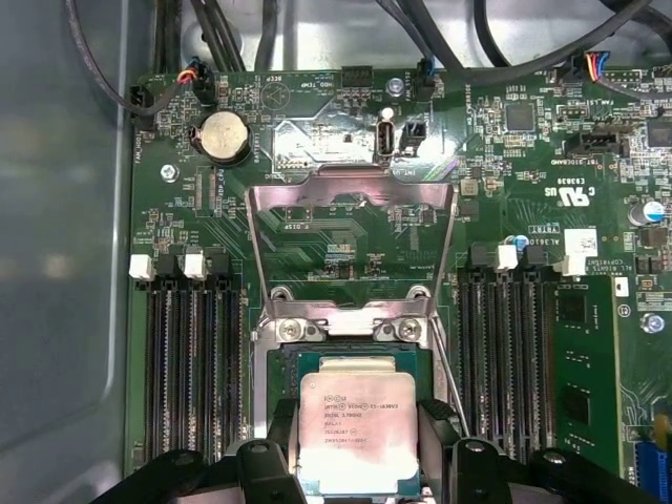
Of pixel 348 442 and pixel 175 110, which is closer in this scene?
pixel 348 442

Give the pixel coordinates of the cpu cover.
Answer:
(347, 181)

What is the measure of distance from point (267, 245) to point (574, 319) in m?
0.118

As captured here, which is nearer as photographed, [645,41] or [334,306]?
[334,306]

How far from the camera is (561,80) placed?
173 mm

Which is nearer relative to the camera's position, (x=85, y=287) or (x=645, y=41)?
(x=85, y=287)

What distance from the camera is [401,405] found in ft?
0.505

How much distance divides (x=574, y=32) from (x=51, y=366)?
9.79 inches

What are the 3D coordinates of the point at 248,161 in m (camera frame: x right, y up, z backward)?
(-0.035, 0.040, -0.173)

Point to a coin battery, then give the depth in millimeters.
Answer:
[223, 137], 168 millimeters

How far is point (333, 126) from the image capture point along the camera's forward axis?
0.570 ft

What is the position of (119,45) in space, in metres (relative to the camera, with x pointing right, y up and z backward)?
(-0.087, 0.086, -0.168)

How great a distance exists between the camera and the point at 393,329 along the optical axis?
16.1 cm

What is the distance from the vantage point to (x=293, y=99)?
0.175 m

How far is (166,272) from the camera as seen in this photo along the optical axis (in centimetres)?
15.4

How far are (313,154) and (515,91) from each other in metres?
0.089

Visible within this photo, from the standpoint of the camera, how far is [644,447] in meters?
0.157

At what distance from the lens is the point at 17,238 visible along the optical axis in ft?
0.380

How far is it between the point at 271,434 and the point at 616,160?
0.171 meters
